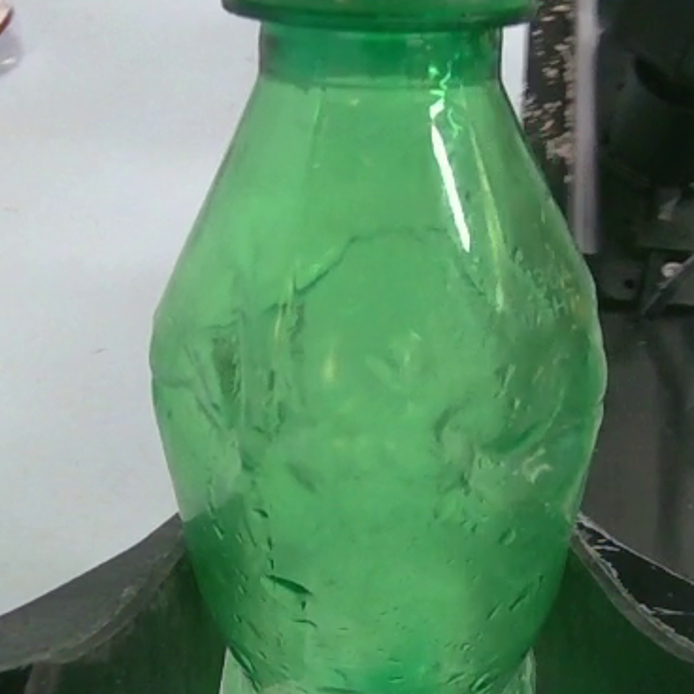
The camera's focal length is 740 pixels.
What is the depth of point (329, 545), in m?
0.09
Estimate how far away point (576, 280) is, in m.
0.09
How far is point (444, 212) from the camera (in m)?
0.08
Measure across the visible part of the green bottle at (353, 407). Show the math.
Real size ≈ 6.0 cm
Edges: (155, 407), (600, 407)
Size in pixels = 600 − 155 = 445 px
